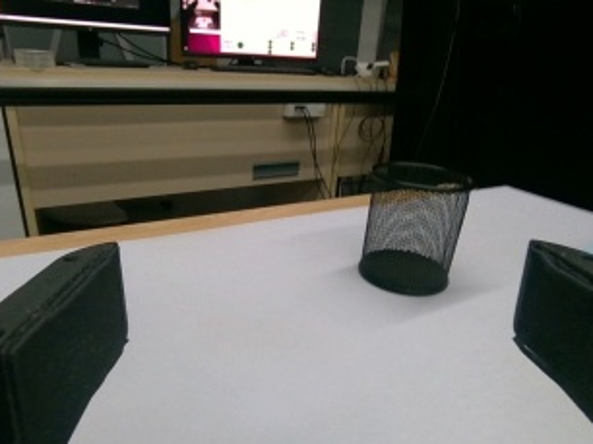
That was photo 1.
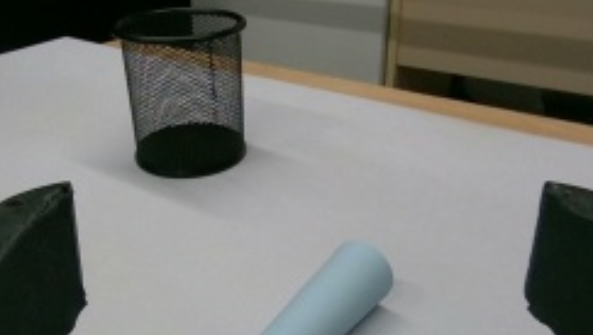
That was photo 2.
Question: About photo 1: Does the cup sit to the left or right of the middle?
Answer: Right

